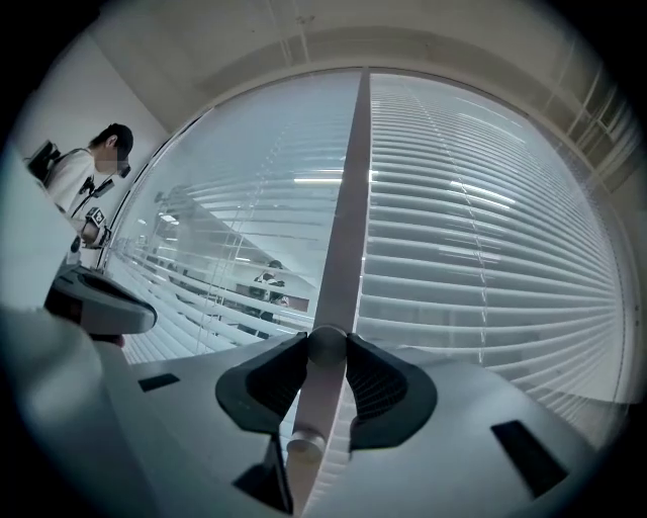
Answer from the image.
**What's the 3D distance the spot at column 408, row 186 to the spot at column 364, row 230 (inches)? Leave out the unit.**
3.7

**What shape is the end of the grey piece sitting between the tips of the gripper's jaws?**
Round

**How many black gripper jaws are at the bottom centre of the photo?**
Two

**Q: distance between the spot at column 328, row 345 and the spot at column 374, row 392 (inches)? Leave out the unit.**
1.9

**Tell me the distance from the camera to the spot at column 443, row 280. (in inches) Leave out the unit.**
4.9

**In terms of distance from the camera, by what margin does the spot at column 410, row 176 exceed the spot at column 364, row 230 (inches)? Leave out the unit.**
1.2

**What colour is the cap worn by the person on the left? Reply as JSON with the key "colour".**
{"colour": "black"}

